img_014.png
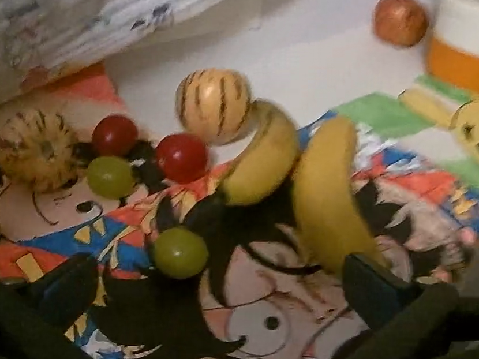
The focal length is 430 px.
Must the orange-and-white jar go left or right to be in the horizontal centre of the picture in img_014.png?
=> Left
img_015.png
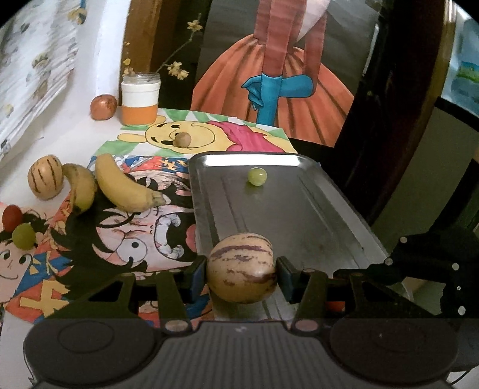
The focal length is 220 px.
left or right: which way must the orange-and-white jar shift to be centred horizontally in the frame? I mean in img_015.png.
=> Right
